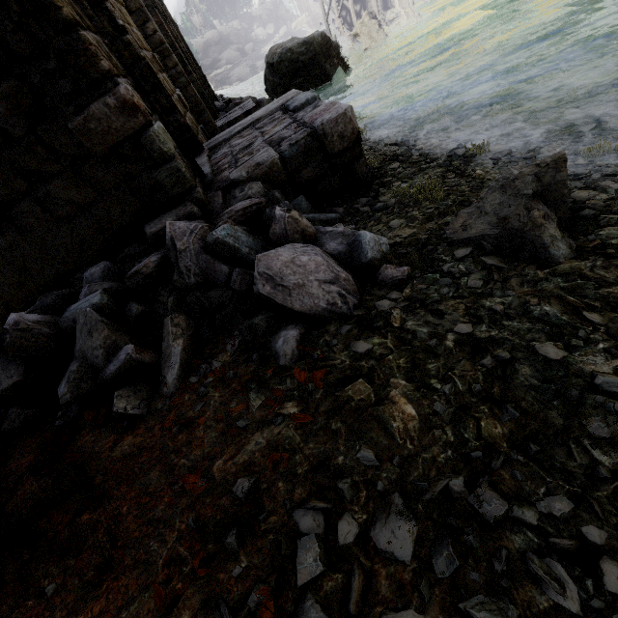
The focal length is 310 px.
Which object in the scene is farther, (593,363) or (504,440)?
(593,363)

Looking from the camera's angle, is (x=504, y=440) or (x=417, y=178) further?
(x=417, y=178)

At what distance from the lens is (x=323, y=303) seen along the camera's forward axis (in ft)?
8.41

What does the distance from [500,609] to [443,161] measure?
5.43m

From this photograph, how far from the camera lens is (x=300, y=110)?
530cm

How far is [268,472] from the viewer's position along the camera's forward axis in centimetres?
171

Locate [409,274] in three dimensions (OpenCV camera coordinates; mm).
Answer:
(903, -307, 2766)

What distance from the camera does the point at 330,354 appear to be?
230 centimetres

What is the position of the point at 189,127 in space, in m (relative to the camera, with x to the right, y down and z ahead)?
(-2.30, -3.49, 5.96)

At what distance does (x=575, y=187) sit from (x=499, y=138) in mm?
2319

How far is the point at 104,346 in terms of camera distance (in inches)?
101

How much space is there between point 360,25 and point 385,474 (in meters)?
37.0

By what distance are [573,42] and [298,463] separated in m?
12.5

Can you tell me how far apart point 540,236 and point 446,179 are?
2.28 meters

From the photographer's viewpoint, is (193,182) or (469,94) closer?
(193,182)

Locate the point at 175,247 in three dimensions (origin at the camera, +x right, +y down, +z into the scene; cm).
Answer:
(-135, -62, 313)

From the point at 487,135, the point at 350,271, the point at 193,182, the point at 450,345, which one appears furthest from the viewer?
the point at 487,135

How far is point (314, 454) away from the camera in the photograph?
1.73 meters

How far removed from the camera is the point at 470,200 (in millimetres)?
3719

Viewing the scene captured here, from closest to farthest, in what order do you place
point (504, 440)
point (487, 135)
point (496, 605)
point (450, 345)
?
point (496, 605) < point (504, 440) < point (450, 345) < point (487, 135)

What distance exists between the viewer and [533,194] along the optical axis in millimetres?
2678

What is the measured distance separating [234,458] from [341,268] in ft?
5.88

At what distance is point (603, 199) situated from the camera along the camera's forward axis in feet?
9.84
